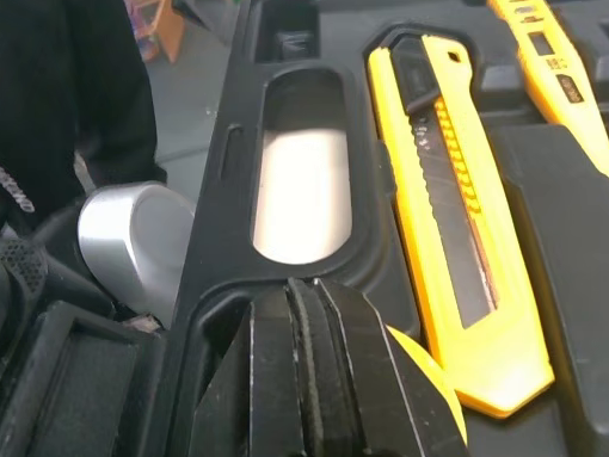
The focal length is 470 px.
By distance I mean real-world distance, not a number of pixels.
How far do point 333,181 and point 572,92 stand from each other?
7.9 cm

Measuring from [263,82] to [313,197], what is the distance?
44 millimetres

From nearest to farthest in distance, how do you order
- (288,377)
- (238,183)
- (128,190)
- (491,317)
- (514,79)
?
(288,377) → (491,317) → (238,183) → (514,79) → (128,190)

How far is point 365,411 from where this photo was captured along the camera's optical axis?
0.197ft

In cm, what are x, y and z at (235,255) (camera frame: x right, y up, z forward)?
(-1.7, -0.7, 11.5)

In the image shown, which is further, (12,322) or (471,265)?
(12,322)

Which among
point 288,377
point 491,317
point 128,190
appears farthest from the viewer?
point 128,190

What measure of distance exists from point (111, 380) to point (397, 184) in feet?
0.29

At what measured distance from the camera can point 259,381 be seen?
0.06 m

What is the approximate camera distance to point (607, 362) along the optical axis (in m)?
0.10

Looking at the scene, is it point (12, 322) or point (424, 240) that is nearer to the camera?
point (424, 240)

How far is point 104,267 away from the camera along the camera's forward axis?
28.5cm

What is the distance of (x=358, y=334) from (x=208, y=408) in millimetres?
25

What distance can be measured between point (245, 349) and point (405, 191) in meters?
0.07

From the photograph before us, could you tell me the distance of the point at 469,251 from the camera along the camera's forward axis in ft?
0.38

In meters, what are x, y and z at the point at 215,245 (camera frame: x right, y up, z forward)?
(-0.023, -0.004, 0.117)

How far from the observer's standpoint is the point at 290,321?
76mm

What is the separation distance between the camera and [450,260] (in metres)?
0.12

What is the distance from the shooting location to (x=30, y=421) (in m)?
0.07

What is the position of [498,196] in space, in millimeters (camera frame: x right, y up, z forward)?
(50, 8, 124)

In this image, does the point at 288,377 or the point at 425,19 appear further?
the point at 425,19

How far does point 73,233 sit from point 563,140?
26.4 centimetres

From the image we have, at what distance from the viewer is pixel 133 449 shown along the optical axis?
0.09 metres
